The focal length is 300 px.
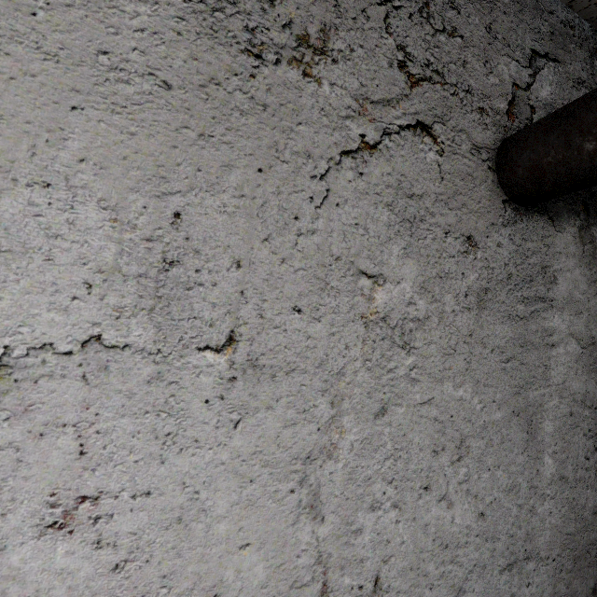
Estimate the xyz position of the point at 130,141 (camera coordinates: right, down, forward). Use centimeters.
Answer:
(-82, -77, 145)

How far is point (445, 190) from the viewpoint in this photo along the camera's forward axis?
83.8 inches

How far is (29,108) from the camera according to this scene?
132cm

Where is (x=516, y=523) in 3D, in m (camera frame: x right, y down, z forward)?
(1.62, 1.68, 2.22)

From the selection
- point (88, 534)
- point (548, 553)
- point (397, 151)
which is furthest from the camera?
point (548, 553)

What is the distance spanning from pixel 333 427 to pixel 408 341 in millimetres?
730

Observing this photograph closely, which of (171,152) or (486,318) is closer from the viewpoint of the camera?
(171,152)

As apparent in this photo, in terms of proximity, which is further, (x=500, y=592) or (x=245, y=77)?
(x=500, y=592)

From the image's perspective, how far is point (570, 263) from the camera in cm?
258

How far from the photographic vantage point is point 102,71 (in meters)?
1.43

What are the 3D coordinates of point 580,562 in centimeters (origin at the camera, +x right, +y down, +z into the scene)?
(232, 217, 245)

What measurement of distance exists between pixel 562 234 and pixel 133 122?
3.27 meters

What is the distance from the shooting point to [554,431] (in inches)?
95.0

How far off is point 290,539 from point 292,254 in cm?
158

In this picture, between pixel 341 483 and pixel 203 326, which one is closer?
pixel 203 326

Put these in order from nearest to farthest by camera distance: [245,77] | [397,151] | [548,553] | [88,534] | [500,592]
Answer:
[88,534] → [245,77] → [397,151] → [500,592] → [548,553]

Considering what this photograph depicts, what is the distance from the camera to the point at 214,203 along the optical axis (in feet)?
5.17

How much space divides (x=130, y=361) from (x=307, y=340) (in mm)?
904

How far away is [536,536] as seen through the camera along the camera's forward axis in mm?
2291

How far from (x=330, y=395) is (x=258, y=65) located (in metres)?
1.94

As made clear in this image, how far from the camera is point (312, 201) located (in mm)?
1771

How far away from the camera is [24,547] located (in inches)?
49.2

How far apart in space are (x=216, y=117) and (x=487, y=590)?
11.6 feet
